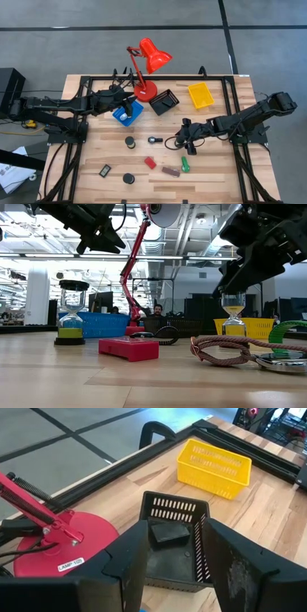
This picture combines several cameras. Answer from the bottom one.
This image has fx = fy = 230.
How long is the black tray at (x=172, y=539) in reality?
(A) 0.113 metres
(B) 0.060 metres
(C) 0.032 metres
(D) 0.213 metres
(B)
